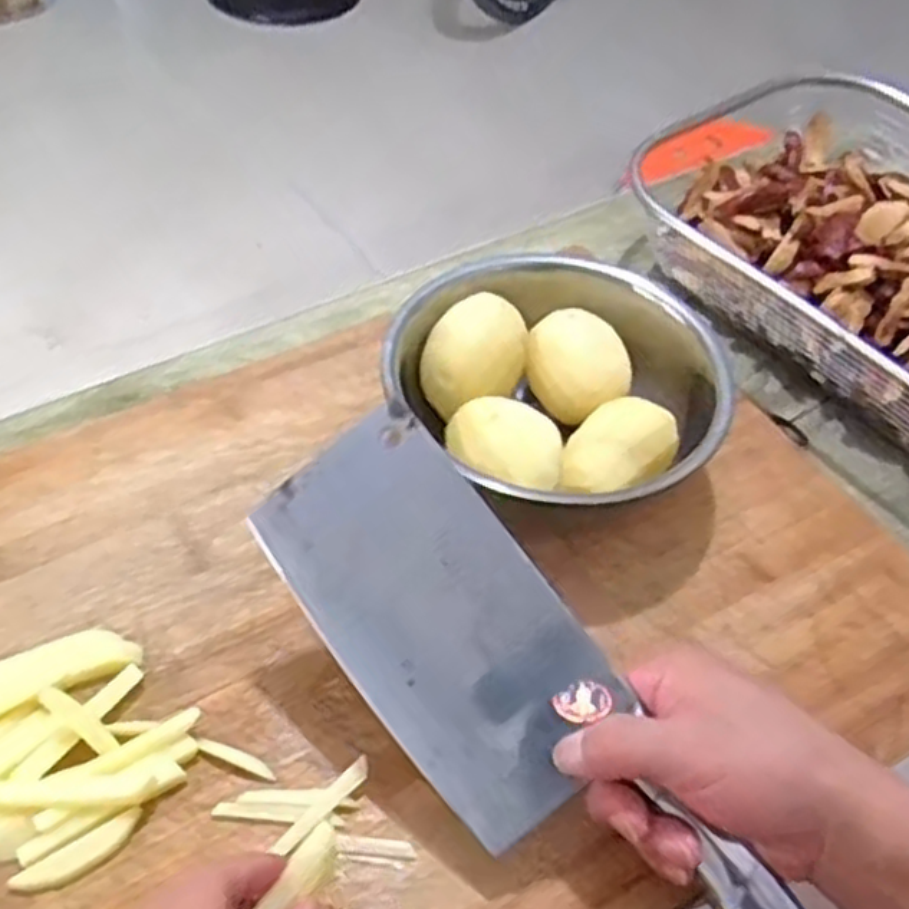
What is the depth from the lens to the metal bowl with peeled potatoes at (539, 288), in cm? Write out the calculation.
Edges: (382, 379), (736, 381)
True size parallel to the image plane: about 19.7 cm
Size in pixels = sqrt((736 - 382)^2 + (381 - 379)^2) = 354 px
Focal length: about 940 px
Distance = focal length * true size / size in pixels = 940 * 19.7 / 354 = 52.3 cm
